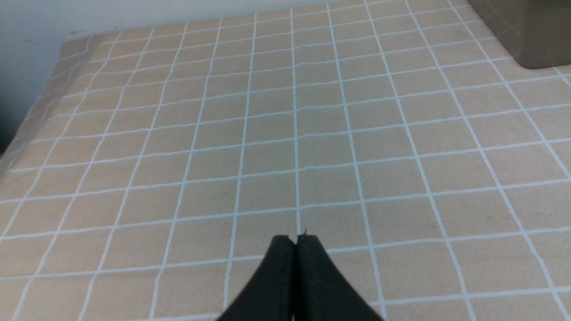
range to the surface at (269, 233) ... 11.3 in.
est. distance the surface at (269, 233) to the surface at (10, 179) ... 10.2 in.
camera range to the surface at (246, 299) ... 3.2 in.
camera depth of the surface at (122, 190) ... 13.4 in.
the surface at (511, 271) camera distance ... 9.5 in.
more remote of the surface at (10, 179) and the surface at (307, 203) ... The surface at (10, 179).
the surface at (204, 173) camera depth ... 13.4 in.
